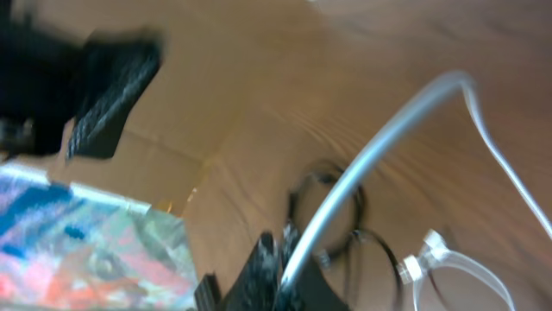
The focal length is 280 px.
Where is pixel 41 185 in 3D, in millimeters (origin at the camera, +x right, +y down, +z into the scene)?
(-635, 85, 759)

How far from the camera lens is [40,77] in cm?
14.5

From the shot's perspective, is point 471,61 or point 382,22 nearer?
point 471,61

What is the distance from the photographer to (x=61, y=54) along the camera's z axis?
14.7 cm

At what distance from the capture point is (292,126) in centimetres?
62.4

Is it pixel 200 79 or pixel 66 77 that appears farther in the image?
pixel 200 79

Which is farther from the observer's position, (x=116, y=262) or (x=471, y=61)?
(x=116, y=262)

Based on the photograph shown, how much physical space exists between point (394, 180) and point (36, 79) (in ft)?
1.24

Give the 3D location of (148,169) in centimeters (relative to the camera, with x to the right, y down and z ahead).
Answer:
(-38.7, 4.8, 86.7)

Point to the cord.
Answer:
(376, 145)

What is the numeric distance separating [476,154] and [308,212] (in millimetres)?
262

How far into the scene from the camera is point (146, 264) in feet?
3.23

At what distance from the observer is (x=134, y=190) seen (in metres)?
0.87

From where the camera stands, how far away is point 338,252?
40.6cm

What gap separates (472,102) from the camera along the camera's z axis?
33.7 cm

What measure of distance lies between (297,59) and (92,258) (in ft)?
2.91

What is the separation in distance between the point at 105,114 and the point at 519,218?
348 mm

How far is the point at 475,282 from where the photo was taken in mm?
270
